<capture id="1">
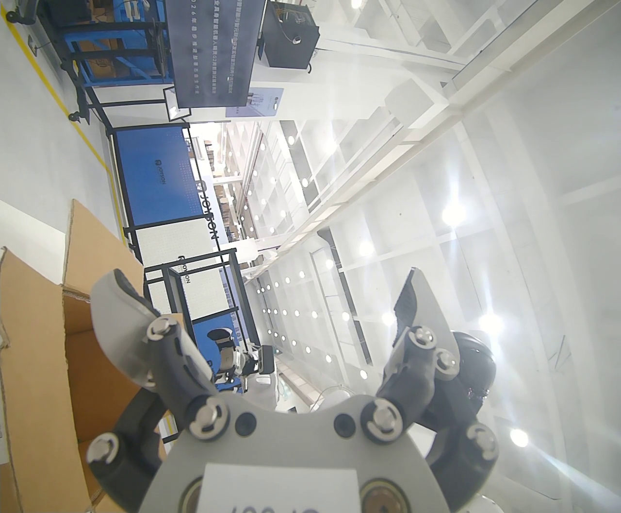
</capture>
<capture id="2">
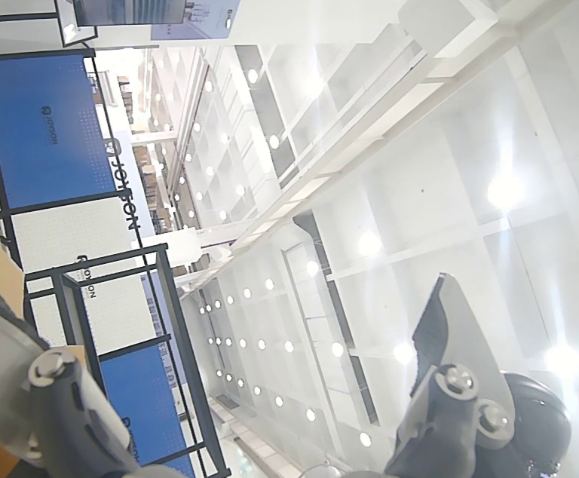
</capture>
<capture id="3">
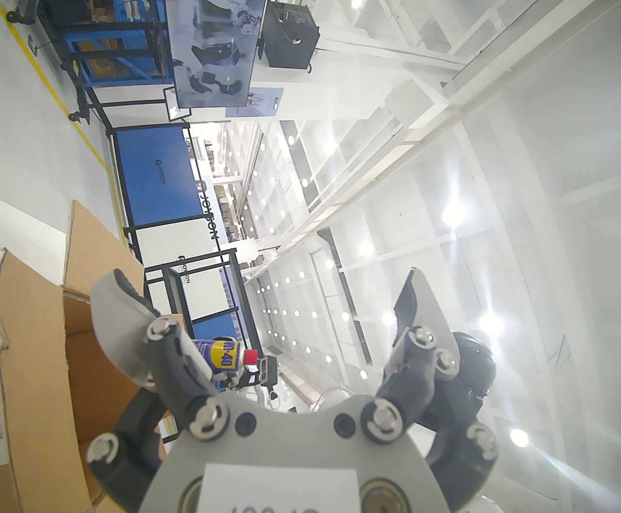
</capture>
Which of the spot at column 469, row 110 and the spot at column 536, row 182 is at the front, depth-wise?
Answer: the spot at column 536, row 182
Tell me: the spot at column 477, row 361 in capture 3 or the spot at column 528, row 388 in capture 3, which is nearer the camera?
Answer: the spot at column 477, row 361 in capture 3
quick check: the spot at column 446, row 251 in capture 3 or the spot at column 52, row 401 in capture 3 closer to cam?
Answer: the spot at column 52, row 401 in capture 3
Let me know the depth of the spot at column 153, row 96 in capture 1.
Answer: 2.92 meters
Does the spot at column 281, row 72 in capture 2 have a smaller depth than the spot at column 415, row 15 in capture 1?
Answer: no
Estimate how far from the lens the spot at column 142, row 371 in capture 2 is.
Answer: 2.96 meters
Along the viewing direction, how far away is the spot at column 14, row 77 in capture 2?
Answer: 3.11 meters
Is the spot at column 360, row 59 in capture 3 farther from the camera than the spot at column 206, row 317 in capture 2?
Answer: no
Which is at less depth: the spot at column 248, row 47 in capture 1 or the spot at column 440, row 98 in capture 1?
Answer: the spot at column 248, row 47 in capture 1
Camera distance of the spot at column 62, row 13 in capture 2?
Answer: 2.59 meters
